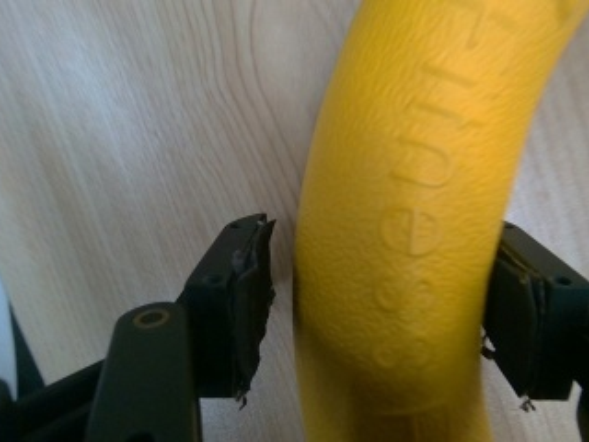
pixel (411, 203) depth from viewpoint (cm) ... 6.7
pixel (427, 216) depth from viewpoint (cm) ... 6.7
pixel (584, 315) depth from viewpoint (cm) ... 6.1
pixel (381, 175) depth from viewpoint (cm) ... 6.8
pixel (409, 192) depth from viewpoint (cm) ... 6.7
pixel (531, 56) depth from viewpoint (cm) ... 6.5
